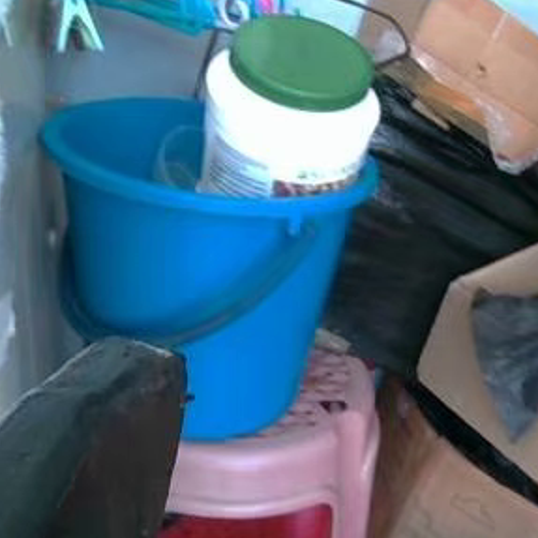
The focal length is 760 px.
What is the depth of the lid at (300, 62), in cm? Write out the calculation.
Physical size: about 10.9 cm
Edge pixels: (232, 43), (369, 82)
Size in pixels = sqrt((369 - 232)^2 + (82 - 43)^2) = 142 px
Distance from the camera = focal length * physical size / size in pixels = 760 * 10.9 / 142 = 58.3 cm
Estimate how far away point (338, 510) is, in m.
0.805
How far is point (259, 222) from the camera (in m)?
0.580
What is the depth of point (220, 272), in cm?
59.5
